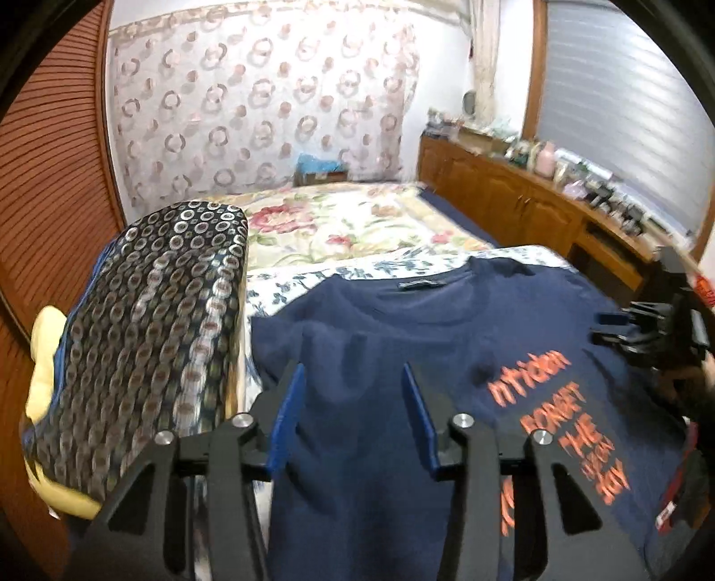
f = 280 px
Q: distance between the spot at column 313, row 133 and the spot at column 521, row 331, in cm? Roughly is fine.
~195cm
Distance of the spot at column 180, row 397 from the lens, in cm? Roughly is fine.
~11cm
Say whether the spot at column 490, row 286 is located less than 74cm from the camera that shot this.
yes
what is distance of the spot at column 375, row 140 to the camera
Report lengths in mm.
~1863mm
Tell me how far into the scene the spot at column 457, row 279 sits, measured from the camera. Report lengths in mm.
~334mm
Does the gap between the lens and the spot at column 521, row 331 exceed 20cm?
yes
